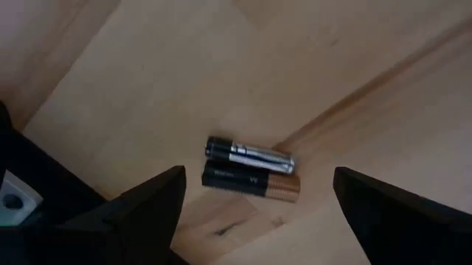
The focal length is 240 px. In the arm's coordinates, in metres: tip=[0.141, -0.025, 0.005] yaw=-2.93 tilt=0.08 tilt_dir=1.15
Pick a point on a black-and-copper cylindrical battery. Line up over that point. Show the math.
Black-and-copper cylindrical battery: pixel (230, 176)
Where the gripper would land: (259, 168)
Offset right in the picture: about -0.013 m
Offset up in the picture: about -0.003 m
Picture right, in the arm's axes = (cos(yaw), sin(yaw)) = (cos(-2.93), sin(-2.93)) = (-0.978, -0.210)
Picture up, in the arm's axes = (-sin(yaw), cos(yaw)) = (0.210, -0.978)
Move = offset right * picture right + offset up * picture up = -0.013 * (-0.978, -0.210) + (-0.003) * (0.210, -0.978) = (0.012, 0.006) m
Target = tip + move = (0.141, -0.025) + (0.012, 0.006) = (0.153, -0.019) m
Length of the move = sqrt(0.012^2 + 0.006^2) = 0.013 m
Lined up before moving (within 0.02 m)? 0.013 < 0.02, so yes
